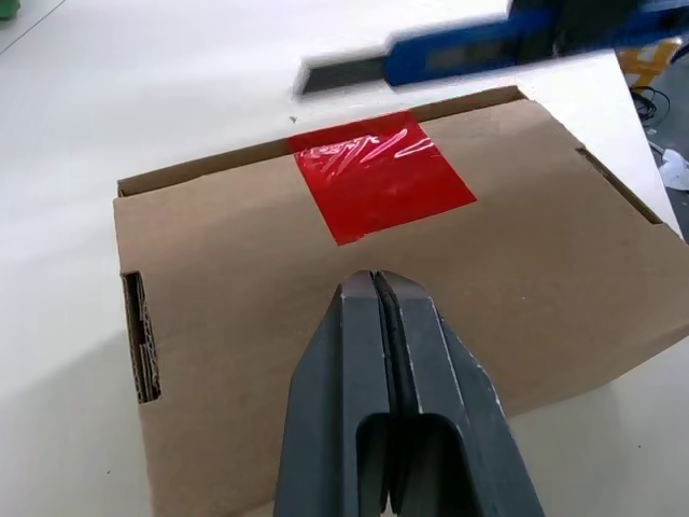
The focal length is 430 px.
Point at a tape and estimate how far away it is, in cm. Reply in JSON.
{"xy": [382, 176], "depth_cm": 13.8}
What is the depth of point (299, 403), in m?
0.061
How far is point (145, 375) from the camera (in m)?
0.100
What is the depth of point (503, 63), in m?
0.120
